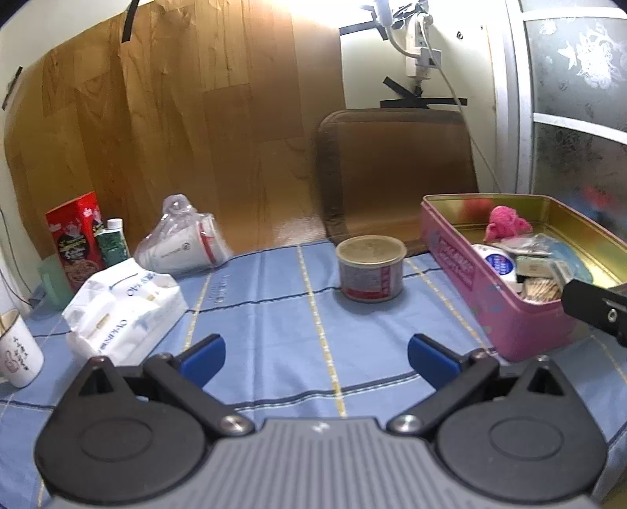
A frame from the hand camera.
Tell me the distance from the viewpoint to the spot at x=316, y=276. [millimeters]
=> 412 millimeters
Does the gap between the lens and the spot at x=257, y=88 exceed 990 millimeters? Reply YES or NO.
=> NO
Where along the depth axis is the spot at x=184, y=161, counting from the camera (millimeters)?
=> 478 millimeters
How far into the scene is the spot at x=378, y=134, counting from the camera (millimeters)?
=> 510 millimeters
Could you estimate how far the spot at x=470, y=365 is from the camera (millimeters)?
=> 87 millimeters
